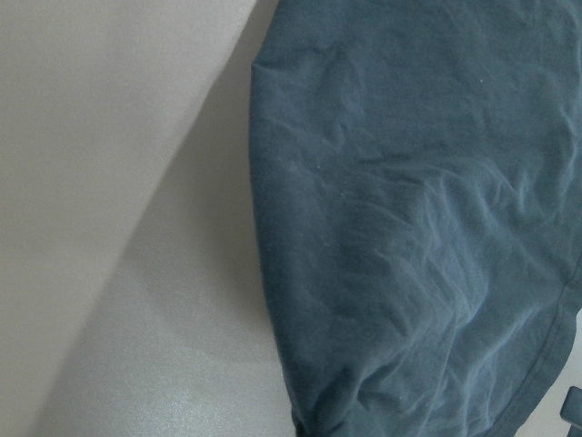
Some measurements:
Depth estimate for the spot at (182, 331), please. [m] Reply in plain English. The spot at (182, 331) appears at a camera distance of 0.220m.
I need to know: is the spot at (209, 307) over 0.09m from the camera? yes
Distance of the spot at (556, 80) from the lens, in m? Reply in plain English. Looking through the camera, the spot at (556, 80) is about 0.317m away.
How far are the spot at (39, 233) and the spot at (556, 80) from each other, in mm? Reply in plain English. A straight line from the spot at (39, 233) to the spot at (556, 80) would be 355mm long.
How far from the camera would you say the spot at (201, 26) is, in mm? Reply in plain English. Along the camera's viewing axis, the spot at (201, 26) is 202mm out.
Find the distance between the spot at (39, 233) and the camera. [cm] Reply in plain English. The spot at (39, 233) lies at roughly 18.4cm from the camera.
